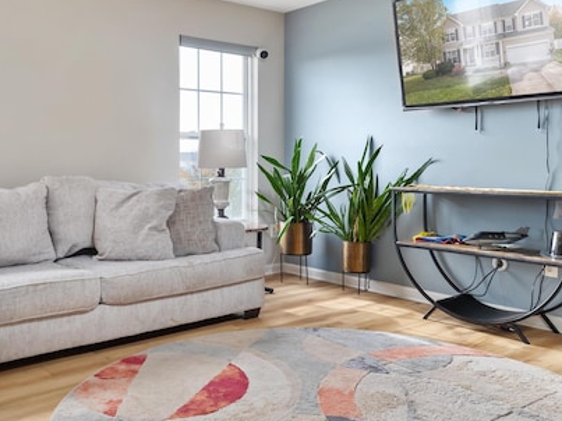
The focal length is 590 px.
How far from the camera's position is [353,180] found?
15.9ft

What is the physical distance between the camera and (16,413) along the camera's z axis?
2.42 metres

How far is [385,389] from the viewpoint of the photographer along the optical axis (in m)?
2.75

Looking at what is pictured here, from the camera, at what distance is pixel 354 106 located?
495 centimetres

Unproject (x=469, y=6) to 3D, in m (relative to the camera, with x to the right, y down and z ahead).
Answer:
(1.24, -1.35, 3.97)

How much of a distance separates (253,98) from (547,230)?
267cm

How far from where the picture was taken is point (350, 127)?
4997 millimetres

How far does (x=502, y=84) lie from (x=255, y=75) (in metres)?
2.22

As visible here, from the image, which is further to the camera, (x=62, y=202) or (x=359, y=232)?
(x=359, y=232)

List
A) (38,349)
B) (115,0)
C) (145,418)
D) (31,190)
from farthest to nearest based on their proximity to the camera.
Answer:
(115,0)
(31,190)
(38,349)
(145,418)

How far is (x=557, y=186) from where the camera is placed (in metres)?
3.82

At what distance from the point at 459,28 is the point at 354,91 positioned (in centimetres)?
109

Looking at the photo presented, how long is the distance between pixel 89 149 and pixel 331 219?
2008 millimetres

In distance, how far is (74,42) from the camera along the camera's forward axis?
409 cm

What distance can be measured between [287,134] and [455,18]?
194 centimetres

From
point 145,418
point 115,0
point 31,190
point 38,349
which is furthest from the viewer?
point 115,0

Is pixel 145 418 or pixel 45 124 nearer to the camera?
pixel 145 418

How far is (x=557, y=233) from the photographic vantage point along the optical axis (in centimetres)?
355

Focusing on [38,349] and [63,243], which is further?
[63,243]

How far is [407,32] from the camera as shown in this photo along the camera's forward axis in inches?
171

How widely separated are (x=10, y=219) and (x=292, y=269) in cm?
286

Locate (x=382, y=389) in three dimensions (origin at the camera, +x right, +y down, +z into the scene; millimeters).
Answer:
(450, 800, 2746)

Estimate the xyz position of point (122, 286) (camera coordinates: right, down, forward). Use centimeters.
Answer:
(-89, 42, 326)
